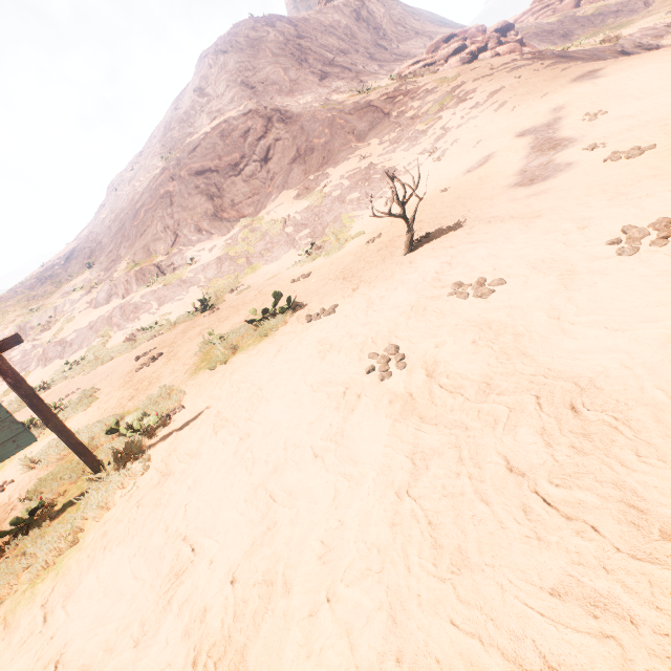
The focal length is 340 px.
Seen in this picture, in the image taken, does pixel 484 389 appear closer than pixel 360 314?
Yes

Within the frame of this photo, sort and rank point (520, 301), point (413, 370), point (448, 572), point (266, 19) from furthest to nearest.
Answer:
1. point (266, 19)
2. point (520, 301)
3. point (413, 370)
4. point (448, 572)

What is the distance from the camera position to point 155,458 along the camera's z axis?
4523 millimetres

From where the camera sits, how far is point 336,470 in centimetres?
293

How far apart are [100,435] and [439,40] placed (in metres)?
43.0

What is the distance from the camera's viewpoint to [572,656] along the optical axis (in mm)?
1386

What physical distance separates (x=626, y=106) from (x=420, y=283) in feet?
30.7

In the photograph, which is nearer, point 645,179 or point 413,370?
point 413,370

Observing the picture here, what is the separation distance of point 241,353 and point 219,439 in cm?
287

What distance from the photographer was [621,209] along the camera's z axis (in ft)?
16.5

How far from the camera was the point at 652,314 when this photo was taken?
9.56 feet

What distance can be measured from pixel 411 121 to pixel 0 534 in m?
22.0

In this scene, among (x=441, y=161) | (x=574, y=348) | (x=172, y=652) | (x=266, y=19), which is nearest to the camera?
(x=172, y=652)

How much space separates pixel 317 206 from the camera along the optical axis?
1738cm

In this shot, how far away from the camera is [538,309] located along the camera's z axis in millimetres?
3650

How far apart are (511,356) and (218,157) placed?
2713 cm

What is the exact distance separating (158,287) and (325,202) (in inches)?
410

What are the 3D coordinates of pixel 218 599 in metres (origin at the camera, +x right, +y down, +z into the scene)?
(-0.80, 1.81, 2.31)

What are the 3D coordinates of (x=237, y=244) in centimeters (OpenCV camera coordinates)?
(-558, -517, 1911)

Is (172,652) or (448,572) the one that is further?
(172,652)

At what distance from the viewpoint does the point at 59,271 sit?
34875 mm

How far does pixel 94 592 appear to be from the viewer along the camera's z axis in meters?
2.86

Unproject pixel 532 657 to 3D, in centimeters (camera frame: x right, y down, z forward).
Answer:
(84, 138, 144)
